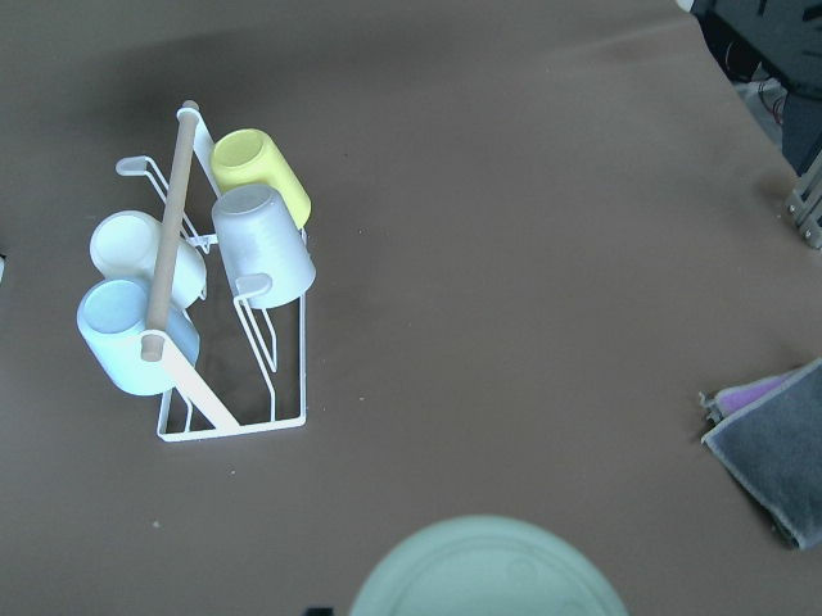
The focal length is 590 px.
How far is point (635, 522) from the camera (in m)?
0.470
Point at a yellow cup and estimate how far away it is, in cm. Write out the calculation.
Pixel: (247, 157)
Opposite edges: (215, 148), (306, 192)
Size in pixels = √((306 - 215)² + (192 - 148)²) = 101 px
Real size ≈ 8.9 cm
Depth = focal length × real size / size in pixels = 590 × 8.9 / 101 = 52.0 cm
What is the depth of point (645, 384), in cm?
53.2
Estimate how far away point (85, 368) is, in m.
0.587
